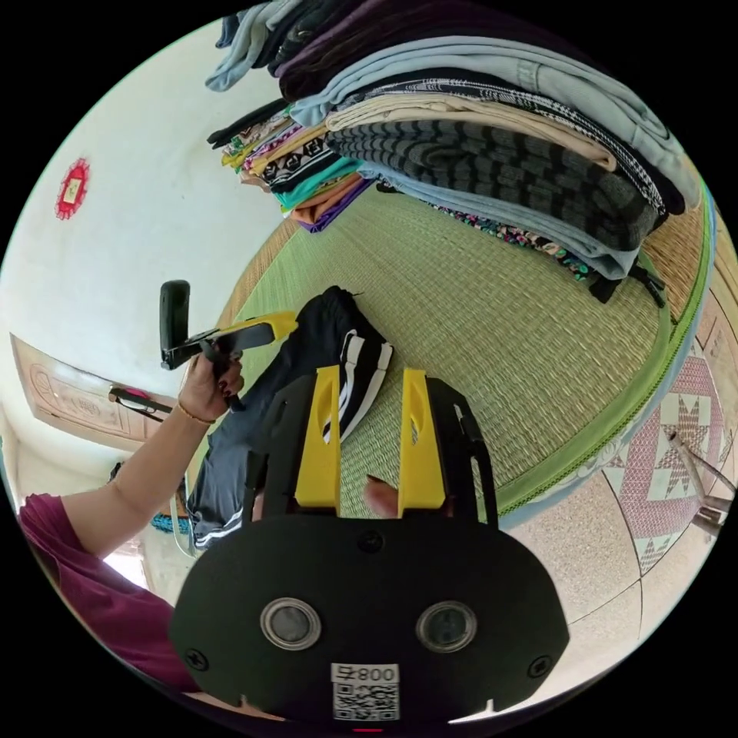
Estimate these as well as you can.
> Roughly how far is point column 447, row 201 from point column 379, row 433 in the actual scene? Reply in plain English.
It comes to 31.0 cm.
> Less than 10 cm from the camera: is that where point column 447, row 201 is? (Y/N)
N
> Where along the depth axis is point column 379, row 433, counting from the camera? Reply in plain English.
About 24.8 cm.
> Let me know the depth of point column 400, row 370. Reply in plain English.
About 25.5 cm.
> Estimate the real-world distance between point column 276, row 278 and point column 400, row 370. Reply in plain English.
Around 59.9 cm, point to point.
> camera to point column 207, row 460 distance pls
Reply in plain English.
That's 60.6 cm.
